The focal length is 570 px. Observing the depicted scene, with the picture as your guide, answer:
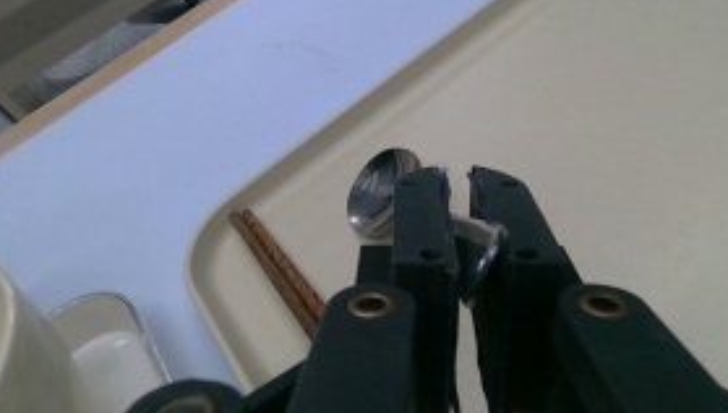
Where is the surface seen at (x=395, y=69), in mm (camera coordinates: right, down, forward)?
(17, -72, 293)

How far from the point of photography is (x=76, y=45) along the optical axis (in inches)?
51.63

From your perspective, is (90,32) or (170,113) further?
(90,32)

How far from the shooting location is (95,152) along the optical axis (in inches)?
13.67

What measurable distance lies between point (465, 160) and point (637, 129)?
6.6cm

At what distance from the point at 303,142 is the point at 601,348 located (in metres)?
0.209

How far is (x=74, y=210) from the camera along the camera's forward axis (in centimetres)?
31.3

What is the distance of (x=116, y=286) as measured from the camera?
10.21 inches

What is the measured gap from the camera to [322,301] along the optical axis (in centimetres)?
20.5

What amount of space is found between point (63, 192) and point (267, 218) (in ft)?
0.499

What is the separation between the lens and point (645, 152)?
0.198m

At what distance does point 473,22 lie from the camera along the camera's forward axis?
278 mm

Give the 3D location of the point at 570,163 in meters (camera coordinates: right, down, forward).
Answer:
(0.078, -0.016, 0.208)

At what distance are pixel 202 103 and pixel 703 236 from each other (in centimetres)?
27.3

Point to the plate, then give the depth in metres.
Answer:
(110,351), 0.229 metres

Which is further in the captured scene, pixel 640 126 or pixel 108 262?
pixel 108 262

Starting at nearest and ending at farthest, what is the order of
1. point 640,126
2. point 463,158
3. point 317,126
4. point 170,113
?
point 640,126, point 463,158, point 317,126, point 170,113

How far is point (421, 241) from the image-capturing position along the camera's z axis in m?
0.083
